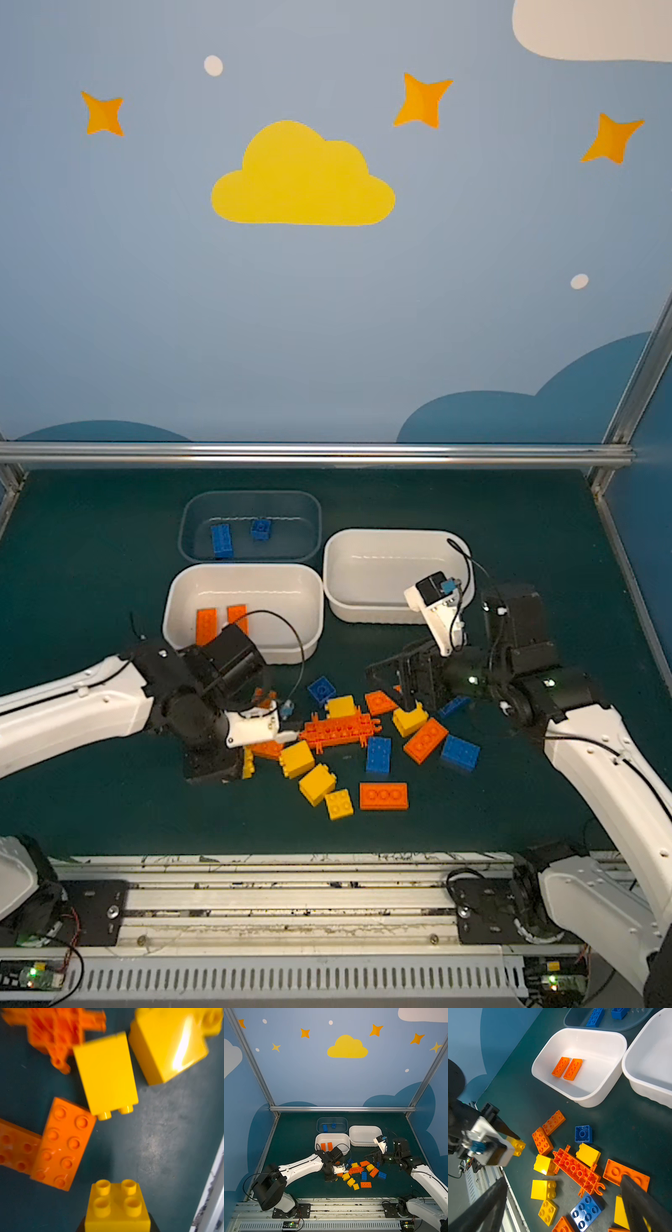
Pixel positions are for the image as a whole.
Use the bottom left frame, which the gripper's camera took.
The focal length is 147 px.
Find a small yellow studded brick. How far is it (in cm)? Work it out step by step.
Pixel: (117, 1205)
Edge pixels: (85, 1216), (149, 1216)
Apparent size = 149 − 85 = 64 px
Real size ≈ 3.1 cm
Distance from the camera = focal length × real size / apparent size = 147 × 3.1 / 64 = 7.1 cm
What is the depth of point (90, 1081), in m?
0.091
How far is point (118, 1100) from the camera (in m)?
0.096
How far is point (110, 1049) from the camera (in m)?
0.087
